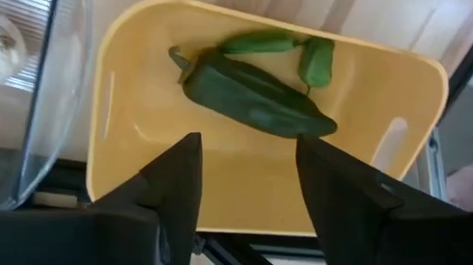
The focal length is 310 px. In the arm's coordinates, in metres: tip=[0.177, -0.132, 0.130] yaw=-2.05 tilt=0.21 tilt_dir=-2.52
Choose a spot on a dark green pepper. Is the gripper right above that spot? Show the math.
Dark green pepper: at (228, 85)
Spot straight below the gripper: (204, 50)
Gap right in the picture ≈ 0.013 m
Gap up in the picture ≈ -0.021 m
Picture right, in the arm's axes = (cos(yaw), sin(yaw)) = (cos(-2.05), sin(-2.05)) = (-0.461, -0.887)
Picture up, in the arm's axes = (-sin(yaw), cos(yaw)) = (0.887, -0.461)
Move = gap right × picture right + gap up × picture up = 0.013 × (-0.461, -0.887) + (-0.021) × (0.887, -0.461) = (-0.025, -0.002) m
Target = tip + move = (0.177, -0.132) + (-0.025, -0.002) = (0.152, -0.134) m
Distance to move = √((-0.025)² + (-0.002)²) = 0.025 m
Lined up (within 0.02 m)? 0.025 ≥ 0.02, so no
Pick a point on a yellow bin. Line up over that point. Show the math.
Yellow bin: at (382, 99)
Spot straight below the gripper: (204, 50)
Gap right in the picture ≈ 0.129 m
Gap up in the picture ≈ -0.039 m
Picture right, in the arm's axes = (cos(yaw), sin(yaw)) = (cos(-2.05), sin(-2.05)) = (-0.461, -0.887)
Picture up, in the arm's axes = (-sin(yaw), cos(yaw)) = (0.887, -0.461)
Move = gap right × picture right + gap up × picture up = 0.129 × (-0.461, -0.887) + (-0.039) × (0.887, -0.461) = (-0.094, -0.096) m
Target = tip + move = (0.177, -0.132) + (-0.094, -0.096) = (0.083, -0.228) m
Distance to move = √((-0.094)² + (-0.096)²) = 0.134 m
Lined up before moving (within 0.02 m)? 0.134 ≥ 0.02, so no
